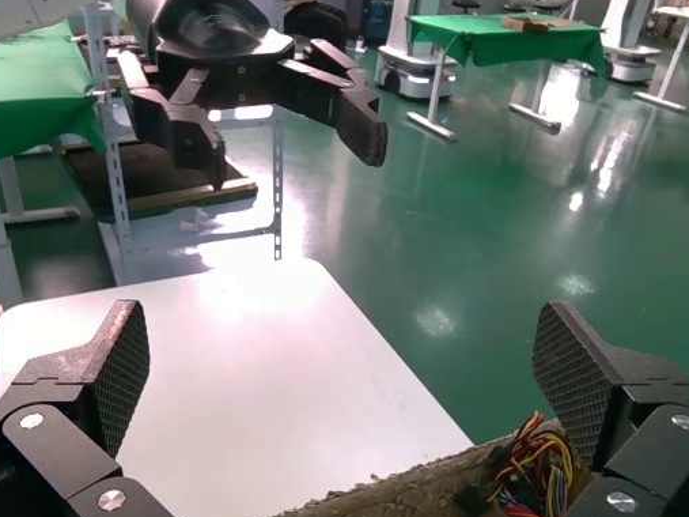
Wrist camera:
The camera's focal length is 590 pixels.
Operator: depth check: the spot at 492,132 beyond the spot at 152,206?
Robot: Yes.
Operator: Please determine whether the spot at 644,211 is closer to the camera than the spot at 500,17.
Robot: Yes.
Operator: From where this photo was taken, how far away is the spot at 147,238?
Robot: The camera is 1.69 meters from the spot at 147,238.
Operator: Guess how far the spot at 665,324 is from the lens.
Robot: Depth: 2.36 meters.
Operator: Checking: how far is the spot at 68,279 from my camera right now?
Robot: The camera is 2.10 meters from the spot at 68,279.
